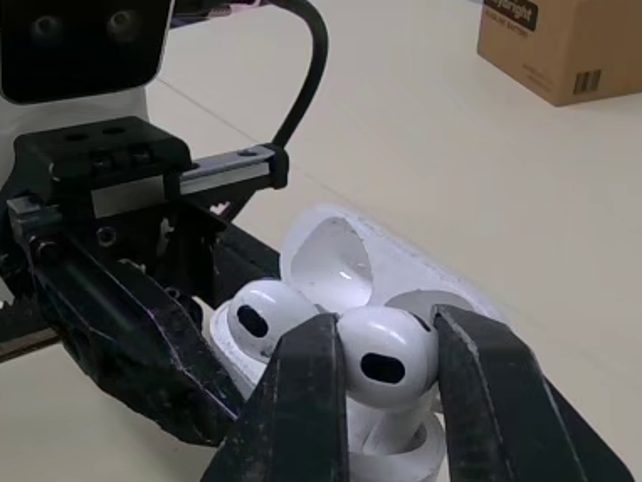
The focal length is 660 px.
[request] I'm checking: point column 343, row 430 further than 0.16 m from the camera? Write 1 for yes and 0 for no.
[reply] 0
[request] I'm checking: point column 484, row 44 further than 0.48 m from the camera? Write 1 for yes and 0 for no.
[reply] 1
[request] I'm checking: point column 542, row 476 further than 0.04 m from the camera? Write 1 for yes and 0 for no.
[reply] 1
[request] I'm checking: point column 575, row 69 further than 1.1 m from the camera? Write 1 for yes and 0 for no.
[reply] 0
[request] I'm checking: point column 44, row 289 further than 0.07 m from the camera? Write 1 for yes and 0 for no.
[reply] 1
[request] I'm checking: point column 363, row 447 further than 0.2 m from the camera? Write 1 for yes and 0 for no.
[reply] 0
